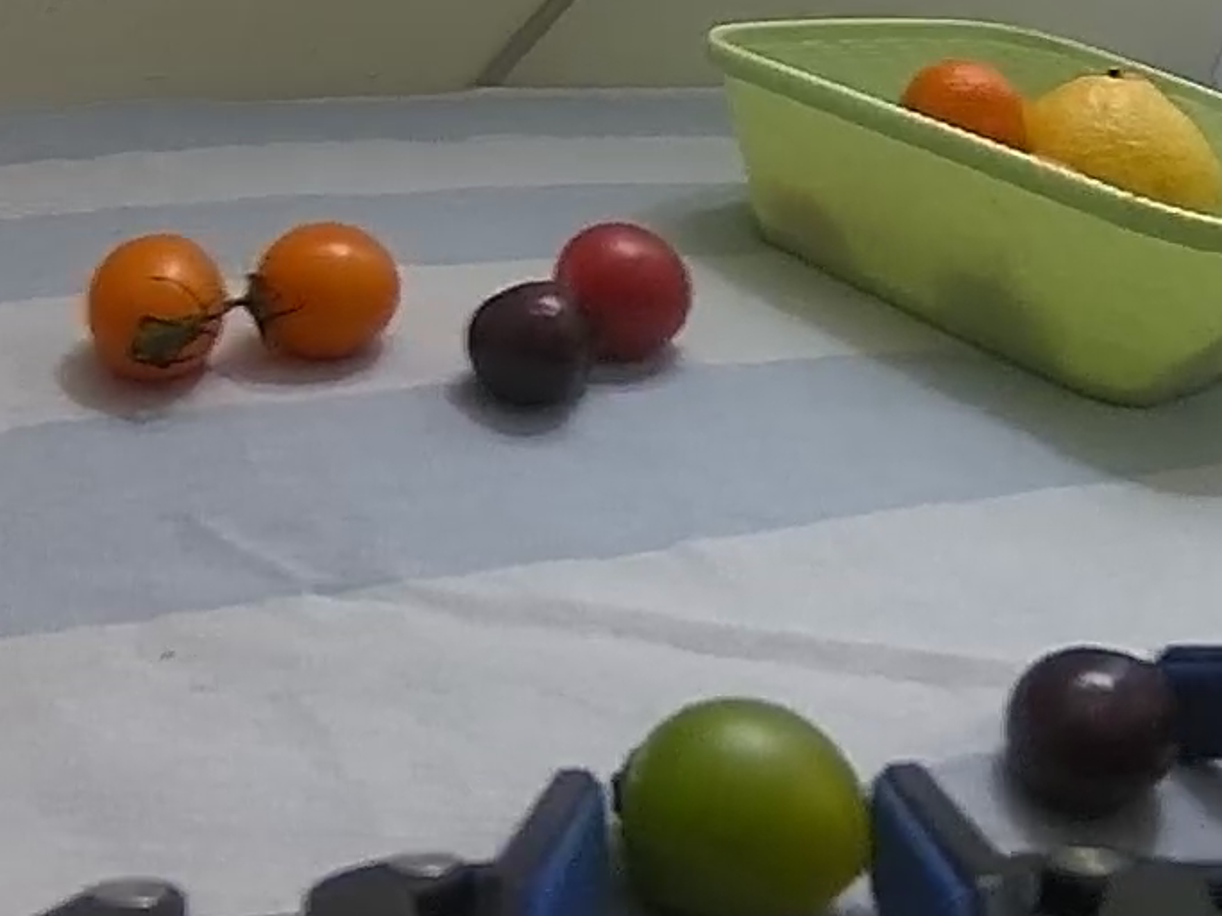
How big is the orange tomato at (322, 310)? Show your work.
True size: about 2.8 cm
Endpoints: (322, 222), (322, 360)
Apparent size = 360 - 222 = 138 px
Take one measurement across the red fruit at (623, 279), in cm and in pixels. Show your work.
True size: about 3.0 cm
Endpoints: (594, 226), (662, 348)
Apparent size = sqrt((662 - 594)^2 + (348 - 226)^2) = 140 px
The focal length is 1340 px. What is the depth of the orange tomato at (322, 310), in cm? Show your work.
Distance from the camera = focal length * true size / apparent size = 1340 * 2.8 / 138 = 27.2 cm
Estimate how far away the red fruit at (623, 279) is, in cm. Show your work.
Distance from the camera = focal length * true size / apparent size = 1340 * 3.0 / 140 = 28.7 cm
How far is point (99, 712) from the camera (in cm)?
16.7
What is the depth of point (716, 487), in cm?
24.6
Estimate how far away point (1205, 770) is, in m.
0.200
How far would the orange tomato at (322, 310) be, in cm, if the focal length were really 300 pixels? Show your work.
Distance from the camera = focal length * true size / apparent size = 300 * 2.8 / 138 = 6.1 cm
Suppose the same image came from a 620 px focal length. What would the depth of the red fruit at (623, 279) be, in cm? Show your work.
Distance from the camera = focal length * true size / apparent size = 620 * 3.0 / 140 = 13.3 cm
